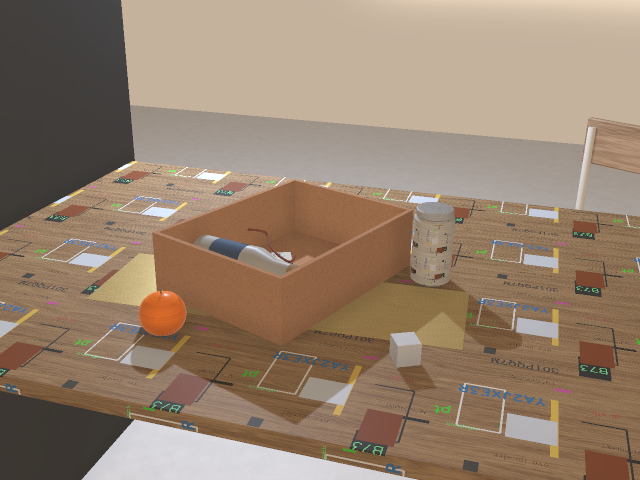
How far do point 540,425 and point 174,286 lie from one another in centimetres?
66.3

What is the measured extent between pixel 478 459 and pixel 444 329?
1.085 feet

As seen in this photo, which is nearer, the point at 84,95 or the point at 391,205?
the point at 391,205

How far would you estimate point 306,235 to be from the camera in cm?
160.4

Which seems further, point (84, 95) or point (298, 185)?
point (84, 95)

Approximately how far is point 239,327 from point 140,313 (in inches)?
6.50

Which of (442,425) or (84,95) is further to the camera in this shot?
(84,95)

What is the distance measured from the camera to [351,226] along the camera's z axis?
152.6 centimetres

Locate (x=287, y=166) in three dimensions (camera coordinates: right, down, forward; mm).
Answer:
(-215, -487, 4847)

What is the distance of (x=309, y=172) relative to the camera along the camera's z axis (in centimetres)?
473.3

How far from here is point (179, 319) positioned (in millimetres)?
1182

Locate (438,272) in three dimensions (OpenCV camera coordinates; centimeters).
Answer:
(22.2, 6.1, 136.8)

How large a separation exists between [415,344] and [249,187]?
90.7cm

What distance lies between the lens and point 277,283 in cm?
114.2

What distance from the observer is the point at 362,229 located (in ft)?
4.96

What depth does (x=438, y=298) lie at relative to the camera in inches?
52.88

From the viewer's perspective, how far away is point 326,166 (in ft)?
15.95
